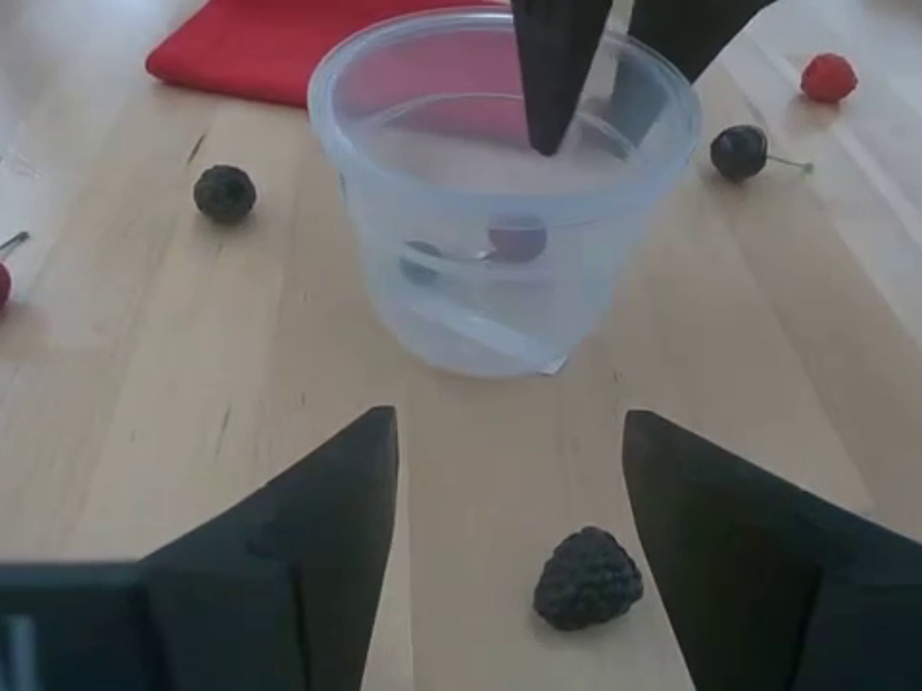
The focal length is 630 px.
<question>Where would you grab the red cherry at pixel (828, 79), its left or right side, to pull it out toward the nearest side edge of the image?</question>
<answer>Right.</answer>
<question>Is `depth(the blackberry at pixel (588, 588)) - depth(the red cherry at pixel (828, 79))` negative or positive?</question>
<answer>Negative.</answer>
<question>A box must be placed so both the red cherry at pixel (828, 79) and the blackberry are to its left in the image. Which one should it sit just beside, the blackberry or the red cherry at pixel (828, 79)?</question>
<answer>The red cherry.</answer>
<question>Suppose the blackberry and the red cherry at pixel (828, 79) traded spots. Would the blackberry then be nearer the camera than the red cherry at pixel (828, 79)?</question>
<answer>No.</answer>
